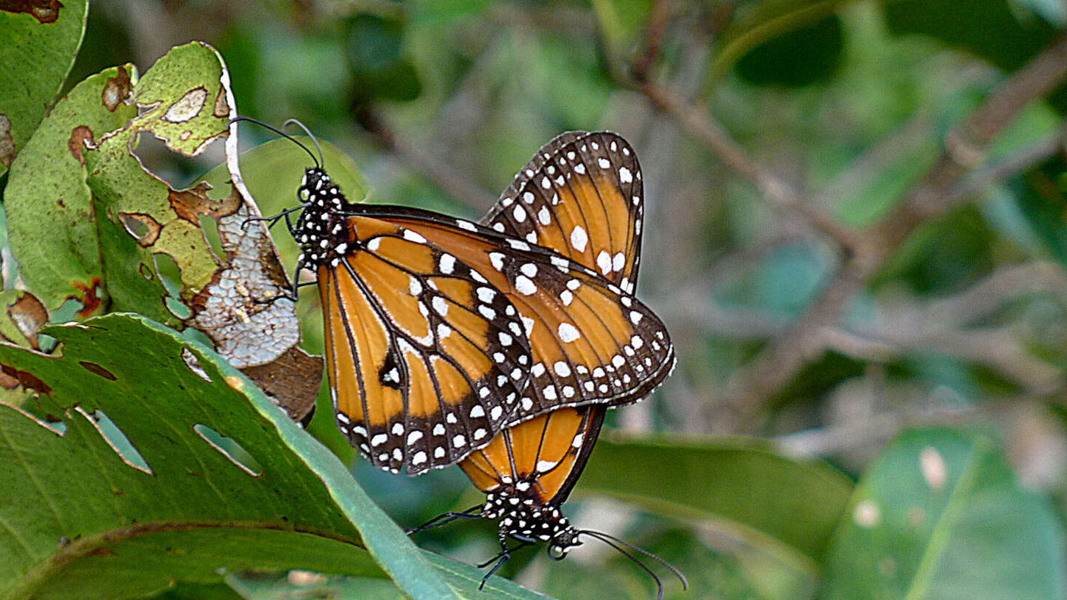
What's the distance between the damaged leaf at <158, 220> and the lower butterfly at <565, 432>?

7.5cm

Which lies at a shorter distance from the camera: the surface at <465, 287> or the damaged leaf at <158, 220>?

The damaged leaf at <158, 220>

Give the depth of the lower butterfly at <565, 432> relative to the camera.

20.6cm

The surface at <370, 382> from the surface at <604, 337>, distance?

3.3cm

